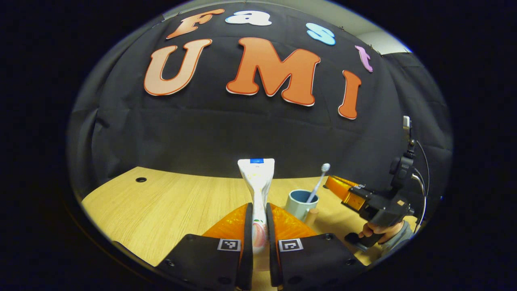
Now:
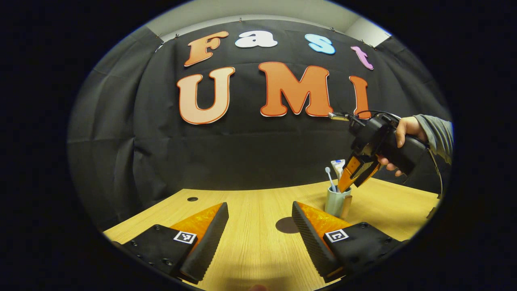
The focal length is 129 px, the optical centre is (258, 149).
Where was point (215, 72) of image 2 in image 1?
[191, 44]
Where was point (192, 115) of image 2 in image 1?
[154, 85]
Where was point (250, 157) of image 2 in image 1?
[205, 139]
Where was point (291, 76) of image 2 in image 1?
[273, 54]
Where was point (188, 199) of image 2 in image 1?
[137, 179]
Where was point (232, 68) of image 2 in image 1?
[210, 40]
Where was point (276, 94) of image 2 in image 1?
[250, 70]
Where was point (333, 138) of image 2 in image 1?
[307, 130]
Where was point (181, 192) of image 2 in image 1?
[133, 170]
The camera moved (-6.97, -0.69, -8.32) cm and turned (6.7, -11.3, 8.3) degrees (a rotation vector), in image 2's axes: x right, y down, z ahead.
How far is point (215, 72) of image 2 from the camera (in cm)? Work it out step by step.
Same point in image 1: (191, 44)
Lens distortion: too large to triangulate
Depth ~ 48.4 cm
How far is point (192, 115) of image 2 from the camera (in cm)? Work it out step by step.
Same point in image 1: (154, 85)
Lens distortion: too large to triangulate
Depth ~ 52.3 cm
